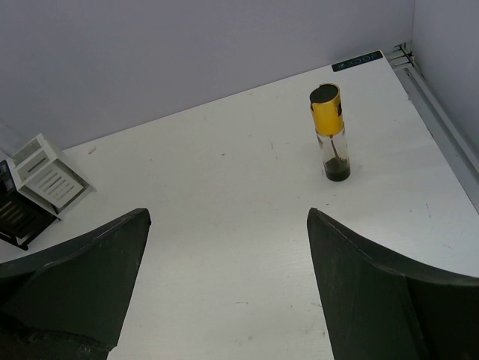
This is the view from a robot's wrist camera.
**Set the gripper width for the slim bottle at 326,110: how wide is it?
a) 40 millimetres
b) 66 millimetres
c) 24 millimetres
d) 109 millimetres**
a

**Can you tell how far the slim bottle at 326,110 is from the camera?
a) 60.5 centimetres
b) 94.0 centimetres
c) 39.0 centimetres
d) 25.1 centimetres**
c

